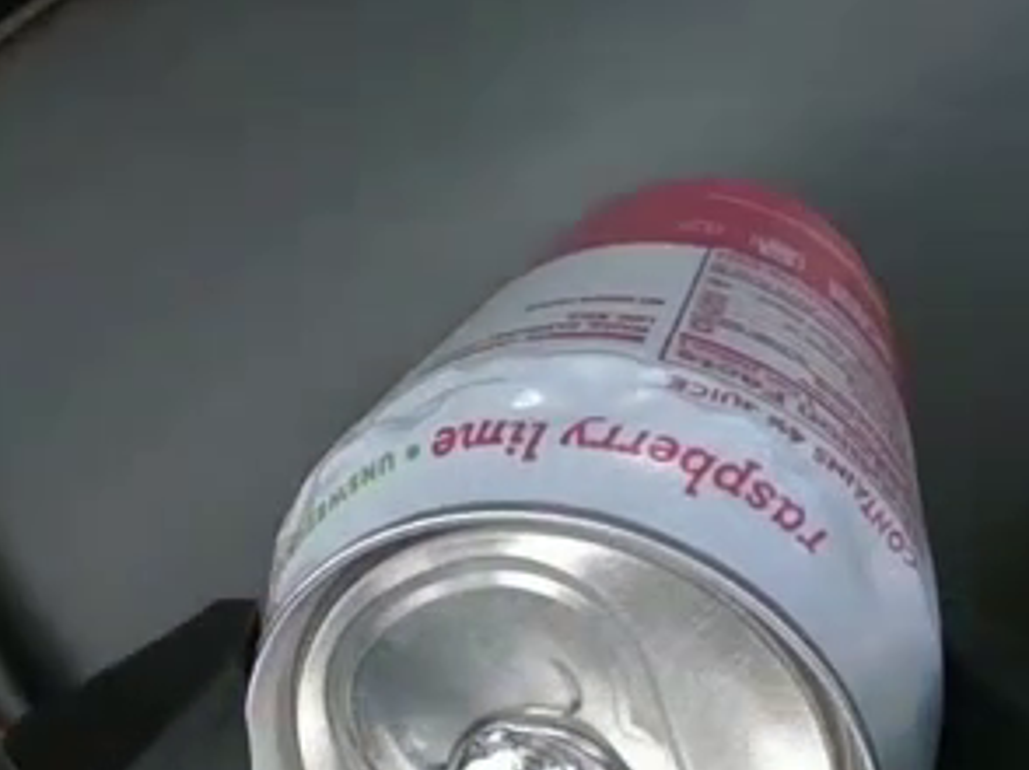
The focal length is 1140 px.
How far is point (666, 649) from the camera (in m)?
0.091
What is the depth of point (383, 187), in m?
0.326
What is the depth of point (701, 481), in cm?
9.0
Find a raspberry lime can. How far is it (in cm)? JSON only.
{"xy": [617, 617], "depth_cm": 9.1}
